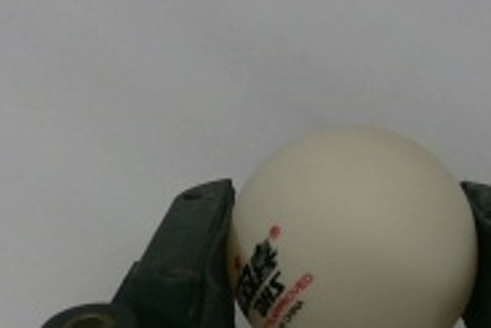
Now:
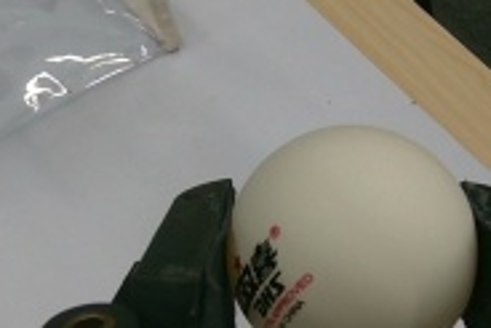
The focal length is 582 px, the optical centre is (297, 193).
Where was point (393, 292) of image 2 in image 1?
moved
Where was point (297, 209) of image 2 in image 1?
moved
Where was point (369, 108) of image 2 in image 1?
out of view
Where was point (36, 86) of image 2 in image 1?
out of view
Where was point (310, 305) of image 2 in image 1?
moved
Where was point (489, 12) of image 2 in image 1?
out of view
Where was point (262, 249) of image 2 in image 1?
on the gripper
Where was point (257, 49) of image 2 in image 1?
out of view
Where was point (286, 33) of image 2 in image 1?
out of view
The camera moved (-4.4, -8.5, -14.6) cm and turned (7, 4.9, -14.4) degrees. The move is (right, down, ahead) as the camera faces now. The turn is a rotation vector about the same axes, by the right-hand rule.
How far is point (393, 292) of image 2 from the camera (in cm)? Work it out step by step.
In image 1: it moved, so can't triangulate
Depth ≈ 7.9 cm
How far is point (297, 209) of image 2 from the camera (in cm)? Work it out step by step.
In image 1: it moved, so can't triangulate
Depth ≈ 8.3 cm
